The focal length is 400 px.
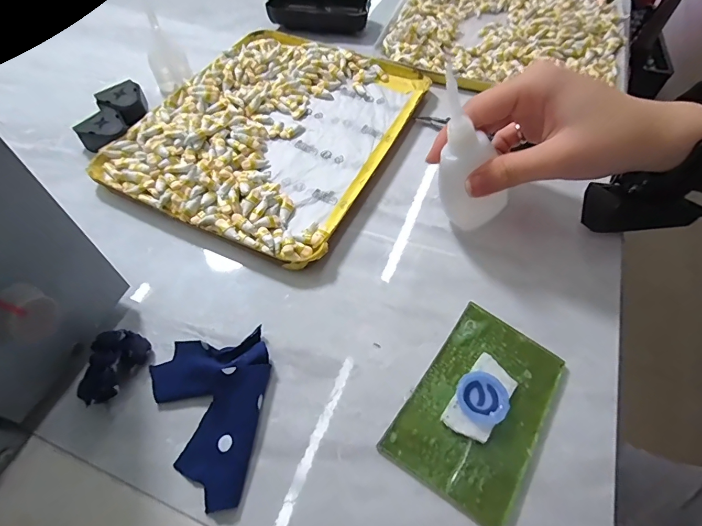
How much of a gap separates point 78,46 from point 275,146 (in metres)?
0.27

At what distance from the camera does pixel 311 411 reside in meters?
0.22

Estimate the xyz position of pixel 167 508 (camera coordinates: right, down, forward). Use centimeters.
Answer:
(-8.9, 12.0, 19.3)

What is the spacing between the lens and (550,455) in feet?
0.68

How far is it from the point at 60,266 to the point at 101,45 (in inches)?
13.61

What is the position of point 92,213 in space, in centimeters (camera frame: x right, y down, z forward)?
(-19.0, -3.6, 29.1)

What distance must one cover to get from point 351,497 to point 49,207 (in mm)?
198

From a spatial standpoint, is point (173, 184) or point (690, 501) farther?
point (690, 501)

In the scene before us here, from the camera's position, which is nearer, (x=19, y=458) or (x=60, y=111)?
(x=19, y=458)

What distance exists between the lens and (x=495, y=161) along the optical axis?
0.24 meters

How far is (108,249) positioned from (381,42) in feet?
1.07

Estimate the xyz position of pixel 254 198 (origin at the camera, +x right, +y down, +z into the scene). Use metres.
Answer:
(-0.070, -0.047, 0.285)

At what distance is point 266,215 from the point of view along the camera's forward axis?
28.5cm

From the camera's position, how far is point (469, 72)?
389 millimetres

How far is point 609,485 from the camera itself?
0.20 metres

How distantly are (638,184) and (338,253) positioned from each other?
20.3 cm

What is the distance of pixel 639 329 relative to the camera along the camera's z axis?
1.05 metres

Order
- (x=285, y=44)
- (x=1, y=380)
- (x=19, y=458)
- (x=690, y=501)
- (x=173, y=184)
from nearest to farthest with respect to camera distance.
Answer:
(x=1, y=380) < (x=19, y=458) < (x=173, y=184) < (x=690, y=501) < (x=285, y=44)

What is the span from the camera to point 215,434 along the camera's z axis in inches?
8.14

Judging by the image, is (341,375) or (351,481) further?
(341,375)

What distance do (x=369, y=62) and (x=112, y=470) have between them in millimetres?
382

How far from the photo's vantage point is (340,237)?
0.29m

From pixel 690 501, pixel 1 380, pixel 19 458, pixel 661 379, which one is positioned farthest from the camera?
pixel 661 379
